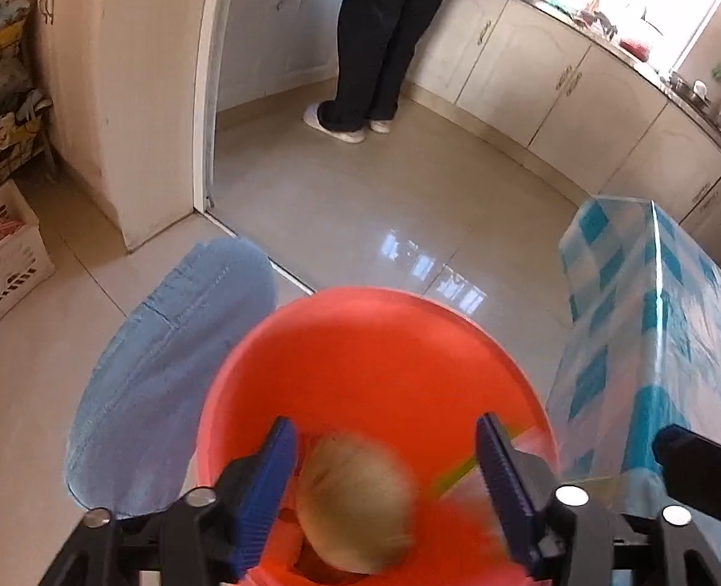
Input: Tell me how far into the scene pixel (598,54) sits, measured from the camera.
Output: 1.125 meters
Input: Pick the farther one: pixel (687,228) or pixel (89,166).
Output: Pixel (687,228)
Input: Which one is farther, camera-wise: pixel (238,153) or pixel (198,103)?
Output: Pixel (238,153)
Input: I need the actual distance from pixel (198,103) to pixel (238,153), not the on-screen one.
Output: 0.444 meters
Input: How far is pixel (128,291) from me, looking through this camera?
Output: 0.737 meters
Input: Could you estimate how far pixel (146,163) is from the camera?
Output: 0.694 meters
